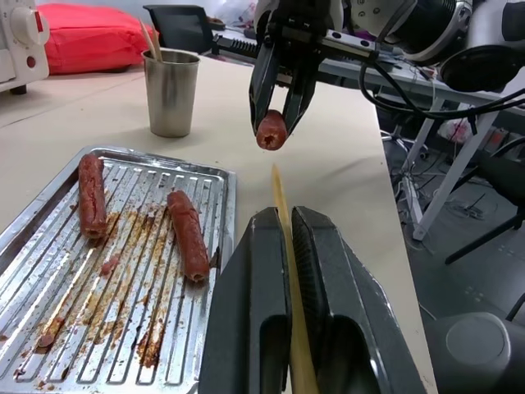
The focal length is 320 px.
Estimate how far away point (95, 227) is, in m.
0.22
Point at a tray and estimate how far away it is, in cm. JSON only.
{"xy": [130, 332], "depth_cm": 17.4}
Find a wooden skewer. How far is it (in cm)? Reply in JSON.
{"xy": [303, 375], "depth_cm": 6.2}
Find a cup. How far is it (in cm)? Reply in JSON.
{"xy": [170, 77], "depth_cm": 35.4}
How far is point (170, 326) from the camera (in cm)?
18.1
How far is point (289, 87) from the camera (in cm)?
26.4
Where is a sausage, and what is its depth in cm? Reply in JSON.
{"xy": [184, 217], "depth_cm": 23.5}
